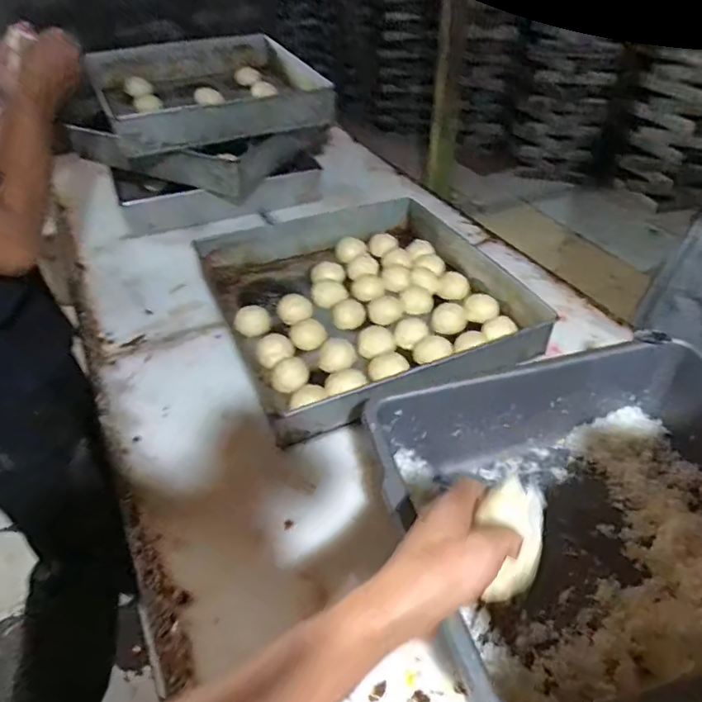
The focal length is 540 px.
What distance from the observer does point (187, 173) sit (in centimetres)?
101.7

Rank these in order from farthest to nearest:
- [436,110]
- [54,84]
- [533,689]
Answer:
[436,110]
[54,84]
[533,689]

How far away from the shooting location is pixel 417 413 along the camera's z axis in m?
0.564

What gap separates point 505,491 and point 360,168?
3.235 ft

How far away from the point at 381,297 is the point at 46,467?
2.249ft

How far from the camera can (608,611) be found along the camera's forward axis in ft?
1.621

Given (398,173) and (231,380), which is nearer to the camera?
(231,380)

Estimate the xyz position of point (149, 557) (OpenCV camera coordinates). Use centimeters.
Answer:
(-20.4, 21.0, 55.0)

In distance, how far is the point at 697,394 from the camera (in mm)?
590

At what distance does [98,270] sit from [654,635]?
34.64 inches

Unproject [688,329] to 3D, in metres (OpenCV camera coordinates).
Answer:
(0.692, -0.045, 1.110)

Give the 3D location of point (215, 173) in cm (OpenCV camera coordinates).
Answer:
(-25.5, -33.3, 101.7)

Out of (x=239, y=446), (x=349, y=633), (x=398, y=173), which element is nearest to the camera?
(x=349, y=633)

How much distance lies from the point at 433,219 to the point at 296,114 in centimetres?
32.4

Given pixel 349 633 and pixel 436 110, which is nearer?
pixel 349 633

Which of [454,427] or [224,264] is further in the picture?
[224,264]

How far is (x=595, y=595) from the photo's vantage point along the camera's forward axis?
0.508m

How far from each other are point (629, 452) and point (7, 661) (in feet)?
5.032

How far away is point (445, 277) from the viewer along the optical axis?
2.871ft

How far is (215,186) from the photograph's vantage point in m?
1.027

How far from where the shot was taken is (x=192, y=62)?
47.13 inches

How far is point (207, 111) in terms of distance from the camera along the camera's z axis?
3.306 feet

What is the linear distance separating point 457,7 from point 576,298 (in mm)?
1937
